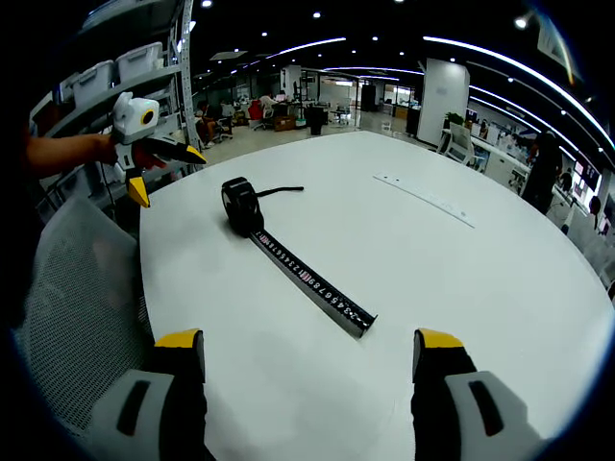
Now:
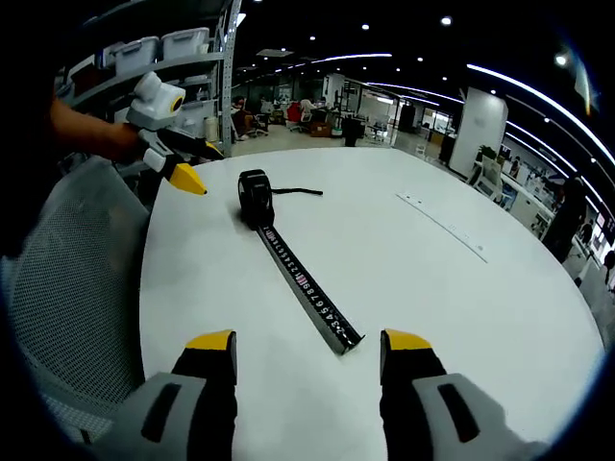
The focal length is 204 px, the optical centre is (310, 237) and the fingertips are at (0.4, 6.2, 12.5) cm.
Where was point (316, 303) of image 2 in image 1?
[325, 295]
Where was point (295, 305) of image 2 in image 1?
[304, 301]
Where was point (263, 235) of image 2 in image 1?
[258, 241]
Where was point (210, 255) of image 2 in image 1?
[207, 268]
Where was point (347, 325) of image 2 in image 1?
[358, 309]
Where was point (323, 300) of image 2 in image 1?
[331, 291]
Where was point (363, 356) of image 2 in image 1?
[378, 335]
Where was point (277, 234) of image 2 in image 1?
[271, 237]
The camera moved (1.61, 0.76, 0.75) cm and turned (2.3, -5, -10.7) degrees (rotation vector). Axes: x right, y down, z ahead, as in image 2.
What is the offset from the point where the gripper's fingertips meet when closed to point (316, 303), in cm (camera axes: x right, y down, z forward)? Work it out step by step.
In image 1: (325, 295)
Lens distortion: small
Corrected for the turn = (325, 295) rotated by (-2.3, 5, 10.7) degrees = (331, 308)
Shift in x = 331 - 316 = 15 px
Pixels from centre = 331 - 310 = 21 px
Depth = (focal length · move right - pixels from centre · move ahead) / shift = (204 · 1.61 - 21 · 0.75) / 15 = (328.44 - 15.75) / 15 = 312.69 / 15 = 20.8 cm
Right of the camera ≈ 0.6 cm
Down from the camera ≈ 7.1 cm
Offset = (right, down, depth) - fingertips = (0.6, 7.1, 20.8) - (0.4, 6.2, 12.5) = (0.2, 0.9, 8.3) cm
Between the fingers? no
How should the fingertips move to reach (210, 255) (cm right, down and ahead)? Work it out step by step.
In image 1: (207, 268)
Lens distortion: too large to triangulate
Depth by eye ≈ 26.8 cm
Right of the camera ≈ -14.4 cm
Down from the camera ≈ 2.7 cm
Offset = (right, down, depth) - fingertips = (-14.4, 2.7, 26.8) - (0.4, 6.2, 12.5) = (-14.8, -3.5, 14.3) cm
Between the fingers? no
